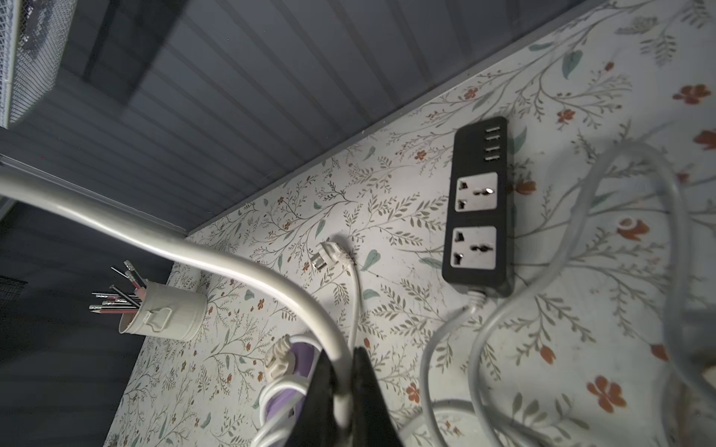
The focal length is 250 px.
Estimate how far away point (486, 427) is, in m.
0.175
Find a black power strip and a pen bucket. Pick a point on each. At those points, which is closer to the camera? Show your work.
Black power strip: at (478, 228), depth ≈ 21.2 cm
Pen bucket: at (172, 309), depth ≈ 47.0 cm
Depths: 21.2 < 47.0
Closer to the camera: black power strip
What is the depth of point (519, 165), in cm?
24.2
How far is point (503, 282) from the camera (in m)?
0.187
